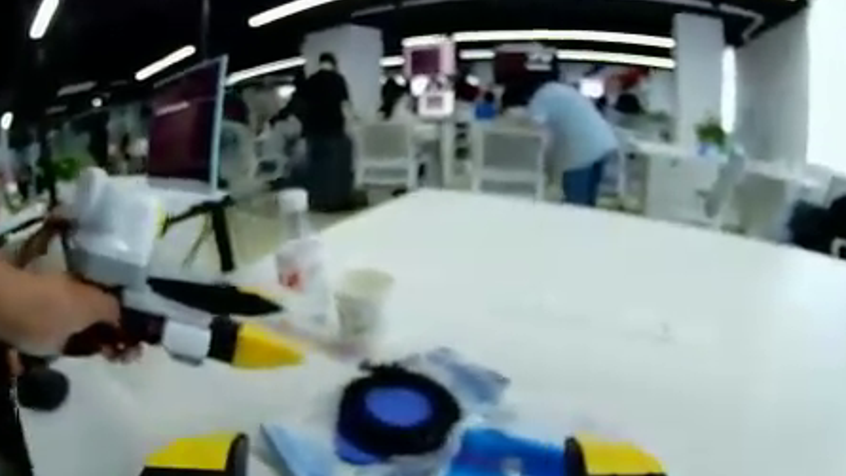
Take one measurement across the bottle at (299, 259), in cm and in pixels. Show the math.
Actual span: about 16.6 cm
Edges: (286, 191), (311, 321)
Span in the image = sqrt((311 - 286)^2 + (321 - 191)^2) = 132 px
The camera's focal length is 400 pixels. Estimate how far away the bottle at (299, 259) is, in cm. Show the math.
Distance from the camera = focal length * actual span / span in the image = 400 * 16.6 / 132 = 50.3 cm
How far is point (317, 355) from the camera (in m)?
0.456
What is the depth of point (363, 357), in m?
0.452
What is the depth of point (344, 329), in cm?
45.4
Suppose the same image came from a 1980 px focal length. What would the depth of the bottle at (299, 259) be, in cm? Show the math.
Distance from the camera = focal length * actual span / span in the image = 1980 * 16.6 / 132 = 249.0 cm
